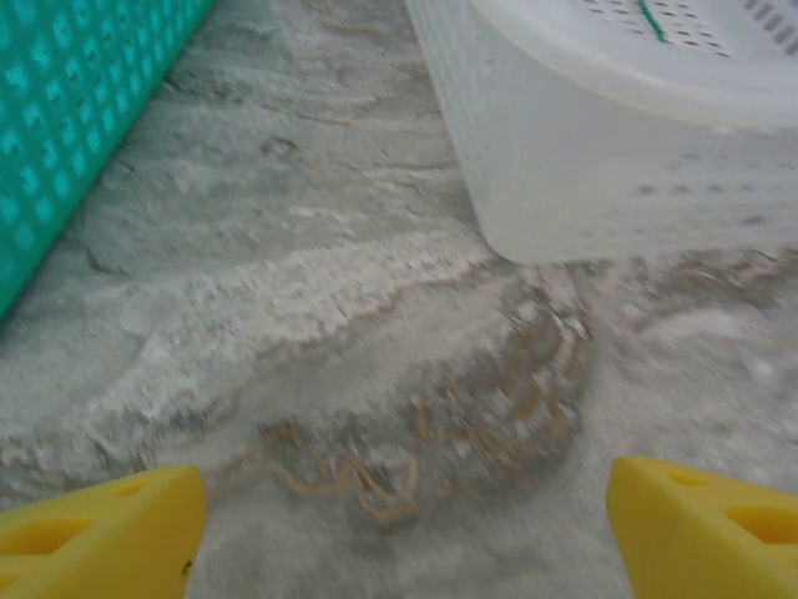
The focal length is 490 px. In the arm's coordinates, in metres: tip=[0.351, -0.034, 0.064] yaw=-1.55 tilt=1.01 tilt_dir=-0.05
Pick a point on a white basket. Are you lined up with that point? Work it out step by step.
White basket: pixel (611, 142)
Spot straight below the gripper: (387, 522)
Error right in the image ≈ 0.036 m
Error up in the image ≈ 0.052 m
Image right, in the arm's axes = (cos(yaw), sin(yaw)) = (cos(-1.55), sin(-1.55)) = (0.021, -1.000)
Image up, in the arm's axes = (-sin(yaw), cos(yaw)) = (1.000, 0.021)
Move = error right × image right + error up × image up = 0.036 × (0.021, -1.000) + 0.052 × (1.000, 0.021) = (0.053, -0.035) m
Goal = tip + move = (0.351, -0.034) + (0.053, -0.035) = (0.404, -0.069) m
Distance to move = √(0.053² + (-0.035)²) = 0.064 m
Lined up (within 0.02 m)? 0.064 ≥ 0.02, so no
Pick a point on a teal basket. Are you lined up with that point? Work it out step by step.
Teal basket: pixel (84, 63)
Spot straight below the gripper: (387, 522)
Error right in the image ≈ -0.097 m
Error up in the image ≈ 0.121 m
Image right, in the arm's axes = (cos(yaw), sin(yaw)) = (cos(-1.55), sin(-1.55)) = (0.021, -1.000)
Image up, in the arm's axes = (-sin(yaw), cos(yaw)) = (1.000, 0.021)
Move = error right × image right + error up × image up = -0.097 × (0.021, -1.000) + 0.121 × (1.000, 0.021) = (0.119, 0.100) m
Goal = tip + move = (0.351, -0.034) + (0.119, 0.100) = (0.470, 0.066) m
Distance to move = √(0.119² + 0.100²) = 0.155 m
Lined up (within 0.02 m)? 0.155 ≥ 0.02, so no
